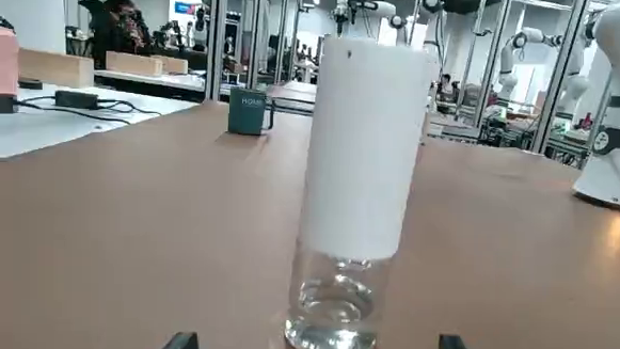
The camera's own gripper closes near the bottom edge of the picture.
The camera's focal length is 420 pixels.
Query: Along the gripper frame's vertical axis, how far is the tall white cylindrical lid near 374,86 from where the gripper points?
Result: 10.1 centimetres up
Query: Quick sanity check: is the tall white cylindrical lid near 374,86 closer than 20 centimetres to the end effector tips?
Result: Yes
